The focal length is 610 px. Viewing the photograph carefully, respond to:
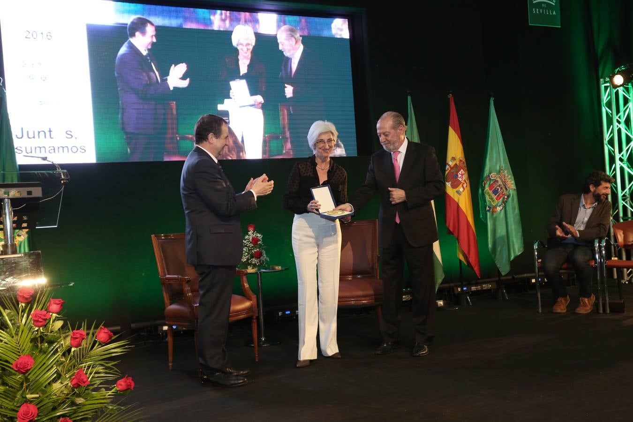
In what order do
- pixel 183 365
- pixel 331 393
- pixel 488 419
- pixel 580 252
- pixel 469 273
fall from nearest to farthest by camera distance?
pixel 488 419 → pixel 331 393 → pixel 183 365 → pixel 580 252 → pixel 469 273

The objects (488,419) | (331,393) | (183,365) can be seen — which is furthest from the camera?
(183,365)

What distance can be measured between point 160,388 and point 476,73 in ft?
17.3

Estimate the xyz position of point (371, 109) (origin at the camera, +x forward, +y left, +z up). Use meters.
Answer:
(6.68, -0.60, 1.12)

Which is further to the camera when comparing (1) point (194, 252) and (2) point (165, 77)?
(2) point (165, 77)

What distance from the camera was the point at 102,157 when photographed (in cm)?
557

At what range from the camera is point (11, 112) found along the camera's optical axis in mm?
5219

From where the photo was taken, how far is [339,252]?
431cm

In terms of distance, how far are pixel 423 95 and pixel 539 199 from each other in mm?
2056

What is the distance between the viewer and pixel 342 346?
4.79 meters

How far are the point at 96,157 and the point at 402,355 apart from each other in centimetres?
325

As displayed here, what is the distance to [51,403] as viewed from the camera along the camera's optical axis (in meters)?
1.45

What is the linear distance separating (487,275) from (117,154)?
14.3 feet

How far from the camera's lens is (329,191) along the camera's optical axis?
13.5ft

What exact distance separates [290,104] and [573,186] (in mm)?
3944

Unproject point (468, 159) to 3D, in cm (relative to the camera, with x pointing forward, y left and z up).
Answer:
(723, -180, 61)

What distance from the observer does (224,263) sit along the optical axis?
365cm

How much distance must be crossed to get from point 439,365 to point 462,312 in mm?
2211

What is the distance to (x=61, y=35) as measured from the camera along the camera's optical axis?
17.8 ft

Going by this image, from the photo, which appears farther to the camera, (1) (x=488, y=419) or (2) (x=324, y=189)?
(2) (x=324, y=189)

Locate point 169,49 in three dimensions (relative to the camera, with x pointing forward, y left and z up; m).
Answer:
(5.88, 1.43, 1.56)

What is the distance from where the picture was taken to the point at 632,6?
7.89m

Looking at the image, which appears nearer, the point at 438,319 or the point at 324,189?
the point at 324,189
